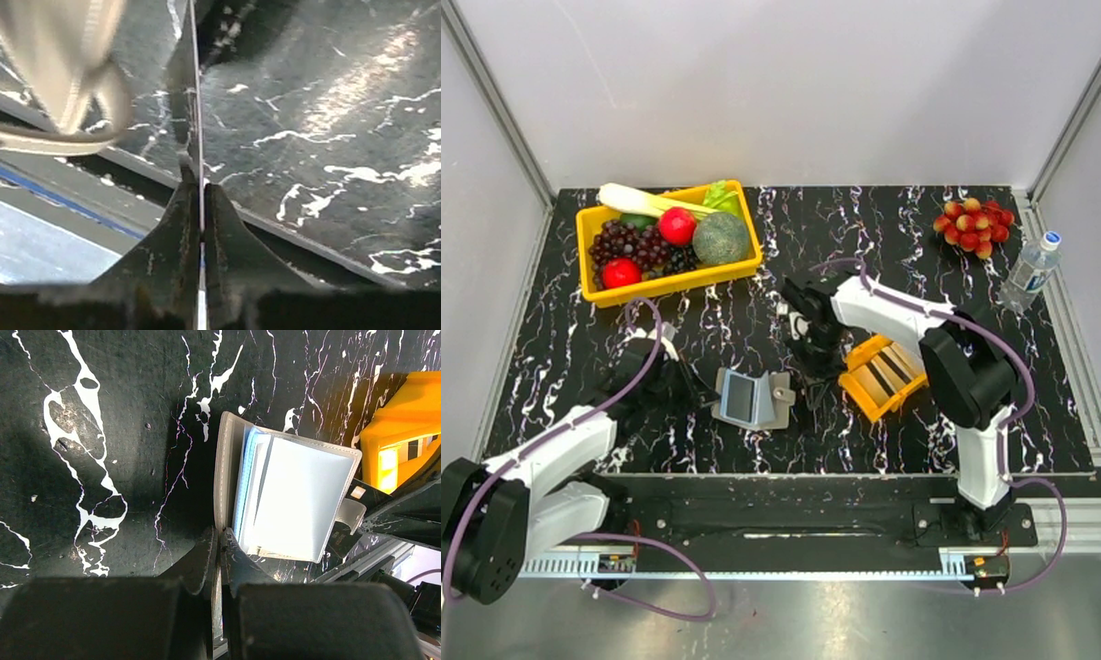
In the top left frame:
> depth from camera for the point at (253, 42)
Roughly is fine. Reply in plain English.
It's 0.16 m away.
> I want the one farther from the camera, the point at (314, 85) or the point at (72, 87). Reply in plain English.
The point at (314, 85) lies farther out.
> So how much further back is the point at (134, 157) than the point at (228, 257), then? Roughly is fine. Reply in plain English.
My estimate is 0.17 m.
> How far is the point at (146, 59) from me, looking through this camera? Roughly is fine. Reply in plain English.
Close to 0.19 m.
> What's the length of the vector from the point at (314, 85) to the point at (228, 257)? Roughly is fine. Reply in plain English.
Looks like 0.09 m.
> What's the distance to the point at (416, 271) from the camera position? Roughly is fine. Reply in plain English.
0.27 m or so.
